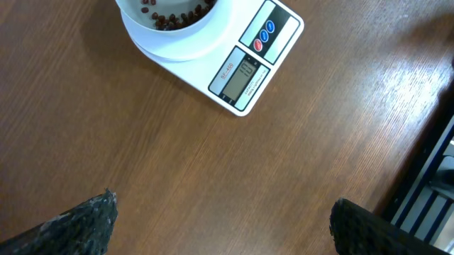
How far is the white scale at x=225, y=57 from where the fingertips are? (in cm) 23.4cm, roughly.
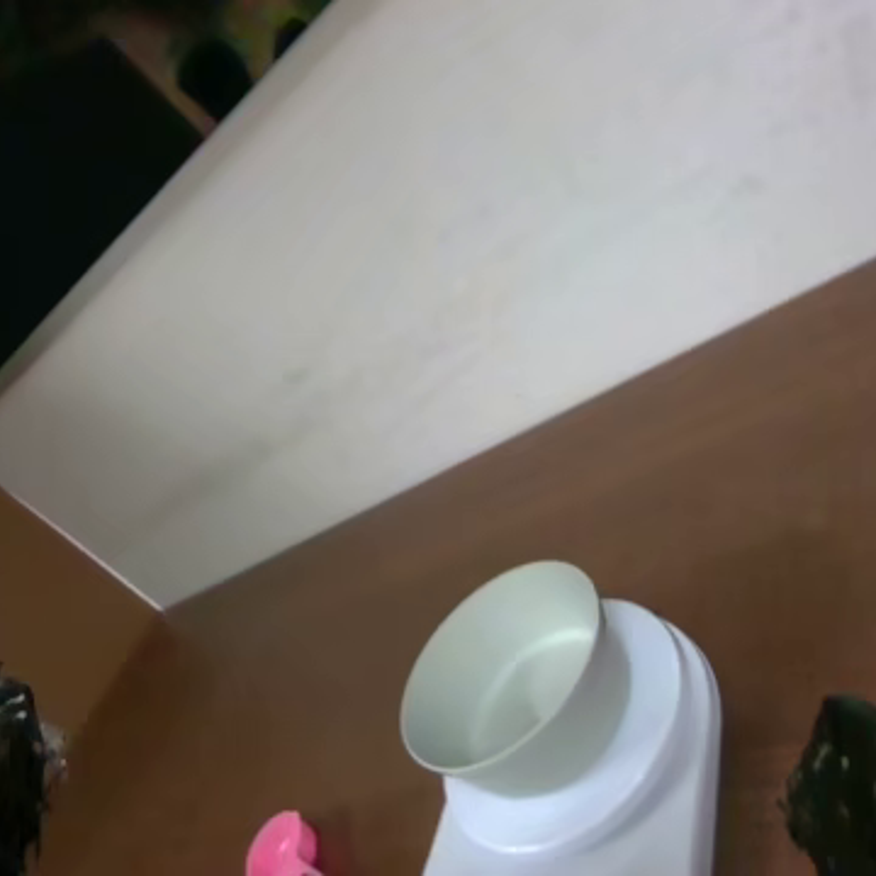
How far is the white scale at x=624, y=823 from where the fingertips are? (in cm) 28.9cm, roughly.
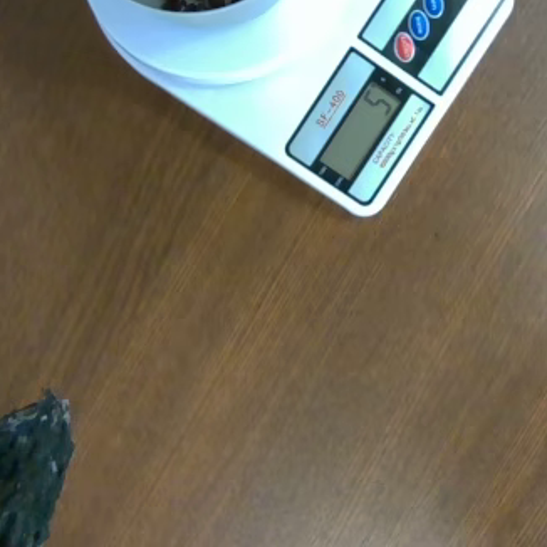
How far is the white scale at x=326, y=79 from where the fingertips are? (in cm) 23.3cm, roughly.
